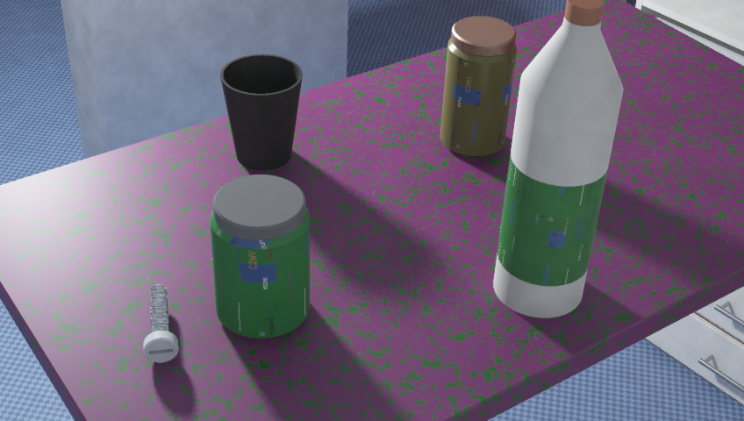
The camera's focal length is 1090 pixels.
**Question:** Guess how far the bolt near (160, 335) is from the lens. In inches, please. Answer in JSON.
**Answer:** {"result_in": 37.9}

**Question:** Say the depth of the bottle near (558, 167). In inches, please. Answer in JSON.
**Answer:** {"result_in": 37.0}

**Question:** depth of the point at (633, 383)
In inches, please. Answer in JSON.
**Answer:** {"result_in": 90.3}

**Question:** Pick the farther one: the point at (249, 255) or the jar near (478, 86). Answer in JSON.
**Answer:** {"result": "jar near (478, 86)"}

**Question:** Could you figure out which of the point at (469, 72) and the point at (229, 238) is farther away? Answer in JSON.
**Answer:** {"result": "point at (469, 72)"}

